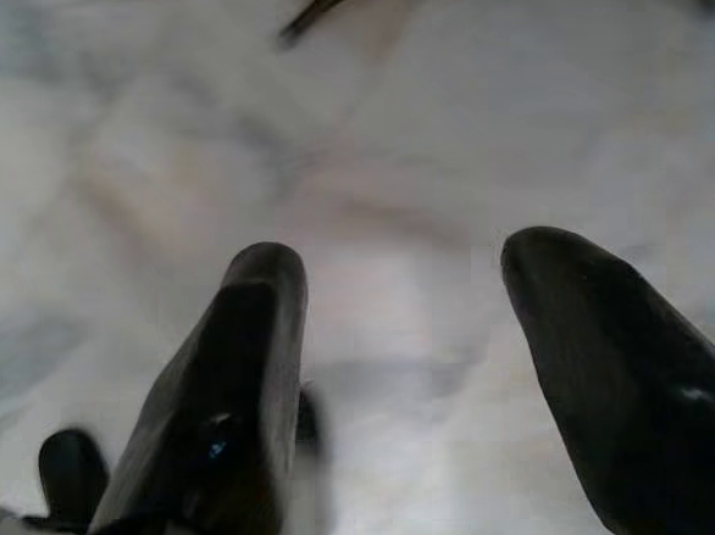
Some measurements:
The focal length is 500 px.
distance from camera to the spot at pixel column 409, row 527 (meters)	0.60
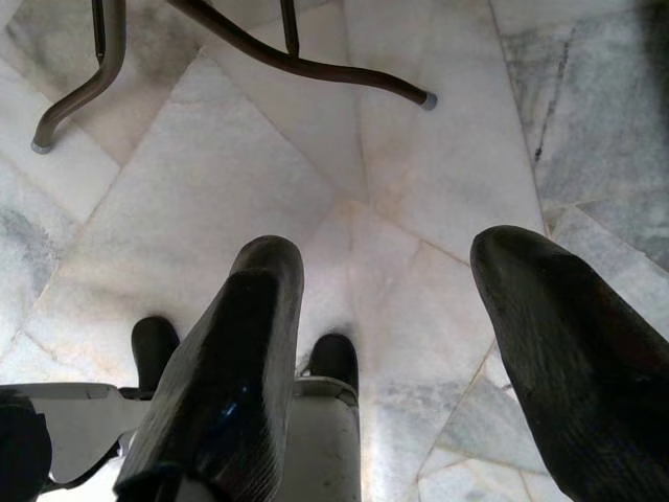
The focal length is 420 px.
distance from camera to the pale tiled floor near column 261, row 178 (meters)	0.66
